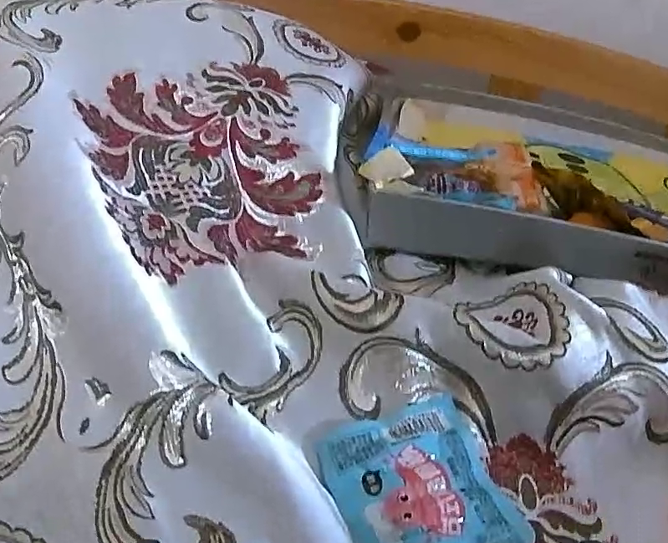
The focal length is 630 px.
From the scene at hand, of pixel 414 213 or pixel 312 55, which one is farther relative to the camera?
pixel 312 55

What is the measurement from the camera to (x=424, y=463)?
24.0cm

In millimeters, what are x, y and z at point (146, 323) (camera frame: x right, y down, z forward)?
(-80, 20, 257)

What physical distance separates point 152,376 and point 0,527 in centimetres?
8.6

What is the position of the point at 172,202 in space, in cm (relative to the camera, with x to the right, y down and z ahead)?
(-8.8, -3.9, 33.2)

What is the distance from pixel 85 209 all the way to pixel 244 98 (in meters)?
0.142

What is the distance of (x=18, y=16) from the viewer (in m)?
0.354

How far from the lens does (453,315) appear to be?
26.9cm

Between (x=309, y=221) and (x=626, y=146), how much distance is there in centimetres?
36.3

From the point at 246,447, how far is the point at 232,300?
8.6 centimetres

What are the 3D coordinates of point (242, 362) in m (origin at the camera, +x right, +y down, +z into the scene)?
(-0.041, 0.040, 0.273)

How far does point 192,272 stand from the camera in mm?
307

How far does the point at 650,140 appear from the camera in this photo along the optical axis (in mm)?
540

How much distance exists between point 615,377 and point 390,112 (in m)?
0.337

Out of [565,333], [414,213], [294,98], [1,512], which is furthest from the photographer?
[294,98]

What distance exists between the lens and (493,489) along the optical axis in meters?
0.235

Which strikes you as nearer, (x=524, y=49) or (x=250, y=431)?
(x=250, y=431)

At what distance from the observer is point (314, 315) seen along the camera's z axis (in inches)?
11.41

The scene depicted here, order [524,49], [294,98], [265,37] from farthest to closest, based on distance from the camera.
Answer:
[524,49] > [265,37] > [294,98]

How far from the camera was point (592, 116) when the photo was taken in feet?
1.814

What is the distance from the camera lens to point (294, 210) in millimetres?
353

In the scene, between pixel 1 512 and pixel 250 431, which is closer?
pixel 1 512

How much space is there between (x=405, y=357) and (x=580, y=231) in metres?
0.136
